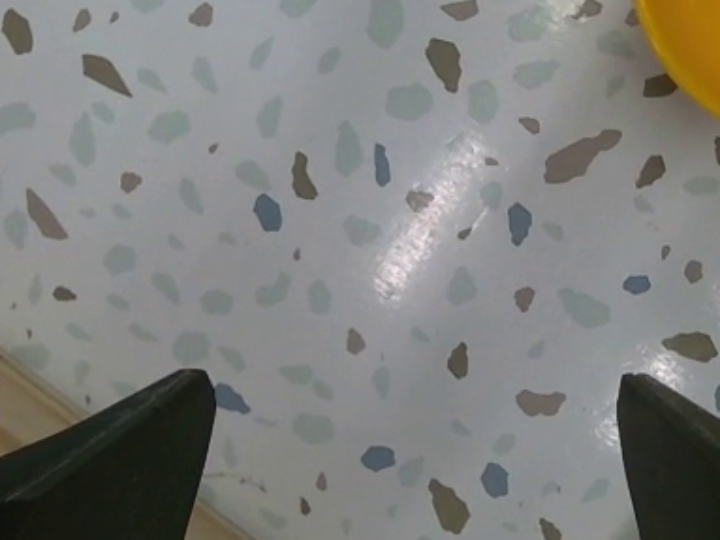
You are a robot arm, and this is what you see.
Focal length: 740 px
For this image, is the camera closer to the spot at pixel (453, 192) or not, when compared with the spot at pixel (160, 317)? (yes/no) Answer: yes
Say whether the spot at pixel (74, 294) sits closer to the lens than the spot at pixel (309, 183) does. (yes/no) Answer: no
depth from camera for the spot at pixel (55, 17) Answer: 32.3 centimetres
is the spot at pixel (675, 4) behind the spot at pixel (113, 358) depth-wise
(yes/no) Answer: no
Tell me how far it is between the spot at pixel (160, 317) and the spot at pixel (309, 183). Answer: 9.8 centimetres
